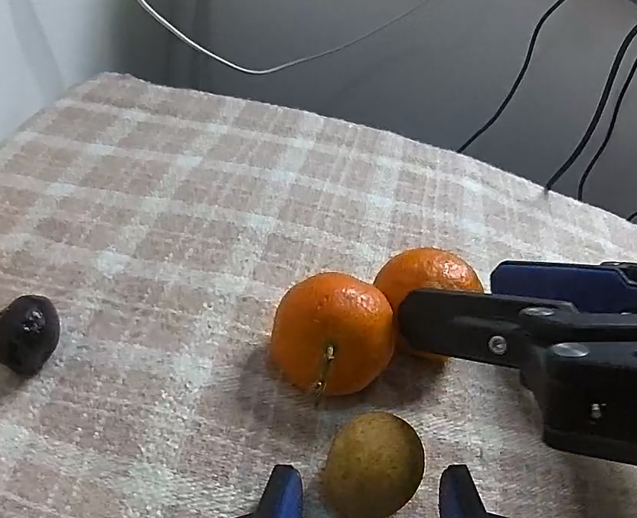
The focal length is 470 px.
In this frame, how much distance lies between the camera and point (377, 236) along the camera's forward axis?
20.6 centimetres

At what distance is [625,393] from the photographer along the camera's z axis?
0.206 ft

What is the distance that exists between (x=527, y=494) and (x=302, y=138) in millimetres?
208

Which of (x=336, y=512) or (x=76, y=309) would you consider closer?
(x=336, y=512)

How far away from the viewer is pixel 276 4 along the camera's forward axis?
0.38 meters

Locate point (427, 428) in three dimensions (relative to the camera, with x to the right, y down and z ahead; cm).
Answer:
(3.5, 5.4, 14.0)

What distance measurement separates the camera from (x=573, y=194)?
426 millimetres

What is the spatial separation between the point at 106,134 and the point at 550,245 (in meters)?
0.25

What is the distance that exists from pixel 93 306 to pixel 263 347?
0.207ft

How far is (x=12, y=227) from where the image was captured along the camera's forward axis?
173 mm

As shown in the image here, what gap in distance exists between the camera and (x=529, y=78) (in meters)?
0.37

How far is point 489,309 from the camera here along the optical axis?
0.375 ft

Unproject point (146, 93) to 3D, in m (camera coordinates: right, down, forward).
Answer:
(-0.109, -0.109, 0.273)

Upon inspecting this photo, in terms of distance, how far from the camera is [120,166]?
213 millimetres

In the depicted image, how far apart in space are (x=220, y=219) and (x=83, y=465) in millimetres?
113

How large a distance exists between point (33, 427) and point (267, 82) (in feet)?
1.23

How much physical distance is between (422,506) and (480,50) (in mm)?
372

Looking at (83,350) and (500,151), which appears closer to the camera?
(83,350)

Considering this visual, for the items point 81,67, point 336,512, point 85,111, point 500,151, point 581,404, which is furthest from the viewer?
point 500,151

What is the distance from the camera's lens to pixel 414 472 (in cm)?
10.9

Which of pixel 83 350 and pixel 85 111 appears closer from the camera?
pixel 83 350

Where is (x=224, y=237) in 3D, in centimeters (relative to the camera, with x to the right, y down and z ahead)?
(-3.8, -0.9, 18.7)

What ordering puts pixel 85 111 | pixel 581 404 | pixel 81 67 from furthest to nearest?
pixel 81 67
pixel 85 111
pixel 581 404
